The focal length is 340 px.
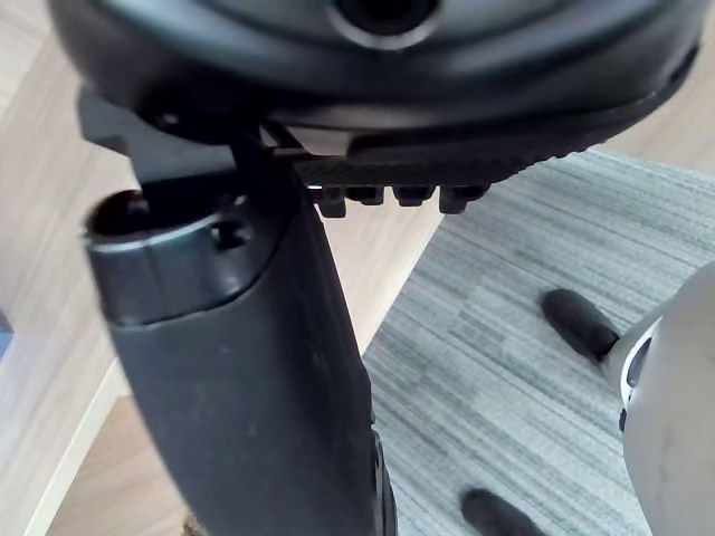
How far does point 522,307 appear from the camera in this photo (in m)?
0.613

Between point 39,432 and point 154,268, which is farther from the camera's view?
point 39,432

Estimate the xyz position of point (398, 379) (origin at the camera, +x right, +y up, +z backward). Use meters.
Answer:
(0.071, -0.206, -0.660)

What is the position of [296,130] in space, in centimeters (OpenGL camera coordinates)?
(-1.0, 2.1, -5.0)

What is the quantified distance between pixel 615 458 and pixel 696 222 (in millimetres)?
405

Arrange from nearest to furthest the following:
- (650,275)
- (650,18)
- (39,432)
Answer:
(650,18) → (39,432) → (650,275)

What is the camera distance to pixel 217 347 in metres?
0.049

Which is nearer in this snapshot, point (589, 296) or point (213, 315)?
point (213, 315)

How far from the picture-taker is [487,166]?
0.210ft

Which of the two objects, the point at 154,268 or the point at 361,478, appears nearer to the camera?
the point at 154,268

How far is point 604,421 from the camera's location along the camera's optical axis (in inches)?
20.86

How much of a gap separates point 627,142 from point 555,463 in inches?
22.12

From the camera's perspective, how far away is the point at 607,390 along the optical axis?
1.767 ft

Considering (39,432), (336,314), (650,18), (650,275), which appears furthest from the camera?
(650,275)

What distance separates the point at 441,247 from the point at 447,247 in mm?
11

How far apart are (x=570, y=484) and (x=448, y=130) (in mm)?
668

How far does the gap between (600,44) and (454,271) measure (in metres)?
0.654

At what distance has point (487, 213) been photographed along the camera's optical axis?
679 mm

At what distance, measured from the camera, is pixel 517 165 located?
0.211 ft

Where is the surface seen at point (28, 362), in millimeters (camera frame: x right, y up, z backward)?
(-258, -69, -260)

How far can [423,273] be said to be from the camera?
0.695m

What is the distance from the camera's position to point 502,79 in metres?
0.042

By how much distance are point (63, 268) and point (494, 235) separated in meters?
0.638
